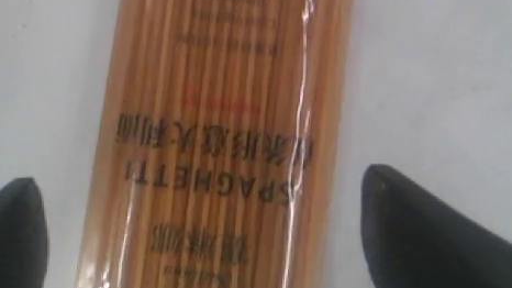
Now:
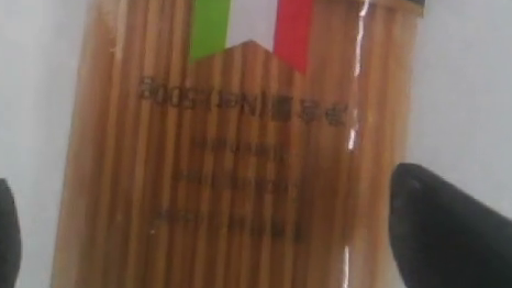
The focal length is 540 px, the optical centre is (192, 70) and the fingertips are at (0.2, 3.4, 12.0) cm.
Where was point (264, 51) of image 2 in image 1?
out of view
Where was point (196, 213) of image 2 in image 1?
[205, 37]
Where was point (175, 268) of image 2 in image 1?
[191, 71]
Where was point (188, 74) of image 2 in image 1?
out of view
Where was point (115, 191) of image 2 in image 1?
[153, 23]
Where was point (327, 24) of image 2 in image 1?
out of view
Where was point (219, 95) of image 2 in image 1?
out of view
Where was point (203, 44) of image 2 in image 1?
out of view
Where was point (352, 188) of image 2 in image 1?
[310, 22]
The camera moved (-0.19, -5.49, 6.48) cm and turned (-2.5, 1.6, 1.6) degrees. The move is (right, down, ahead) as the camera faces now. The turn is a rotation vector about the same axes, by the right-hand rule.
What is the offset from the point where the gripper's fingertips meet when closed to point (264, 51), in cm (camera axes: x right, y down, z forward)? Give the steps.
Match in image 1: out of view, so can't triangulate
Estimated depth ≈ 13.4 cm
Right of the camera = (x - centre x) * depth / focal length = (264 - 192) * 13.4 / 540 = 1.8 cm
Down from the camera = (y - centre y) * depth / focal length = (51 - 70) * 13.4 / 540 = -0.5 cm
From the fingertips = (right, down, depth) - fingertips = (1.8, -0.5, 13.4) - (0.2, 3.4, 12.0) = (1.6, -3.9, 1.4) cm
Is that point where the fingertips would close? no
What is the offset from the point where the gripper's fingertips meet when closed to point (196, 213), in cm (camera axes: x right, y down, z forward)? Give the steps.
Match in image 1: (205, 37)
Lens distortion: small
Without the rotation = (205, 37) rotated by (2.5, -1.6, -1.6) degrees = (189, 13)
Shift in y = 13 - 213 = -200 px
Pixels from centre = 13 - 70 = -57 px
Depth = (focal length * move down - pixels from centre * move ahead) / shift = (540 * (-5.49) - (-57) * 6.48) / (-200) = (-2964.6 - (-369.36)) / (-200) = -2595.24 / (-200) = 13.0 cm
Right of the camera = (x - centre x) * depth / focal length = (196 - 192) * 13.0 / 540 = 0.1 cm
Down from the camera = (y - centre y) * depth / focal length = (213 - 70) * 13.0 / 540 = 3.4 cm
From the fingertips = (right, down, depth) - fingertips = (0.1, 3.4, 13.0) - (0.2, 3.4, 12.0) = (-0.1, 0.0, 1.0) cm
Is that point where the fingertips would close? maybe
